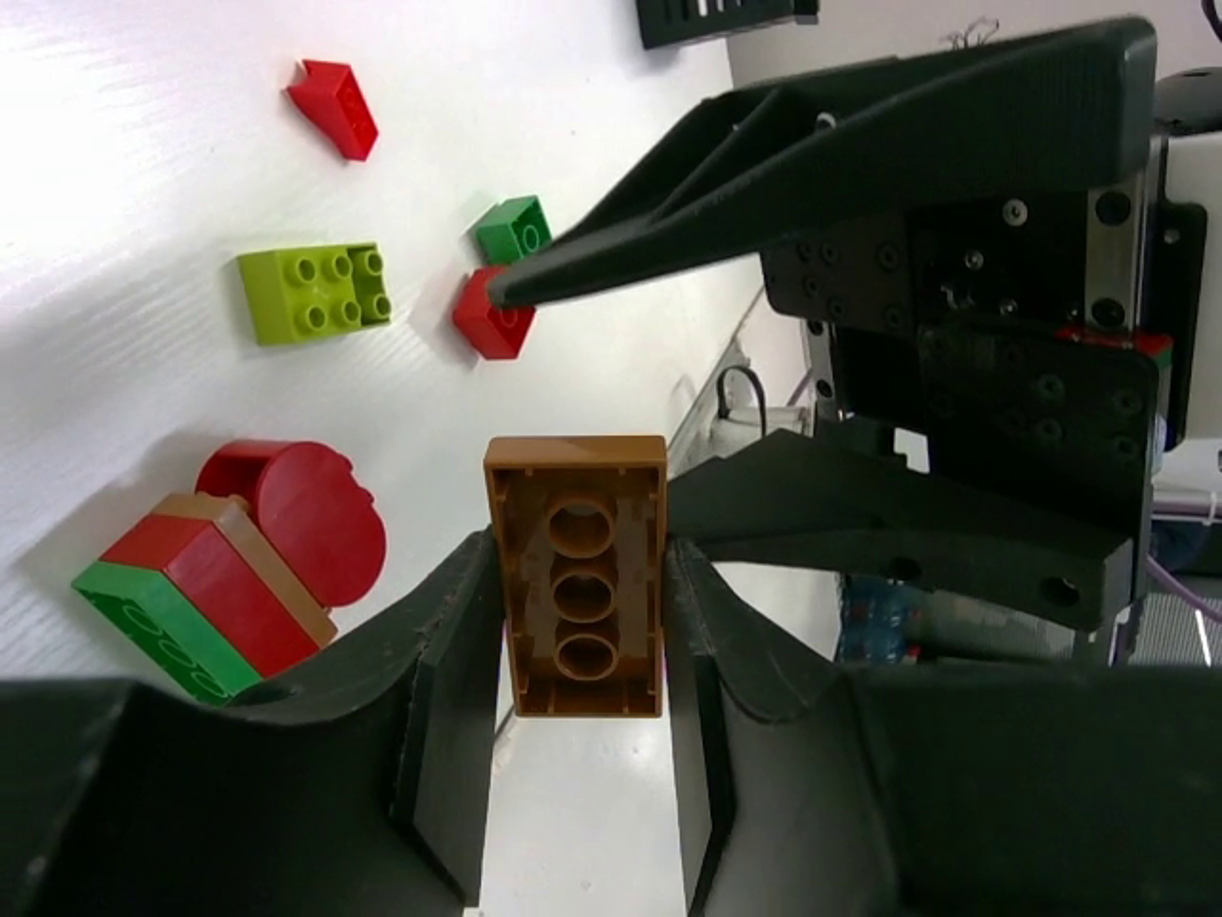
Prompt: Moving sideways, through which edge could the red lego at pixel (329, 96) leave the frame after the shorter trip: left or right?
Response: left

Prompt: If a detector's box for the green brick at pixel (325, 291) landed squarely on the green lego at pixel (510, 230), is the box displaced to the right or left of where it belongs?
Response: right

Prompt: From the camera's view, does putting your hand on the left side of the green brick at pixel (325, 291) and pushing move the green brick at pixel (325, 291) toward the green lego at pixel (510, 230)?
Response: yes

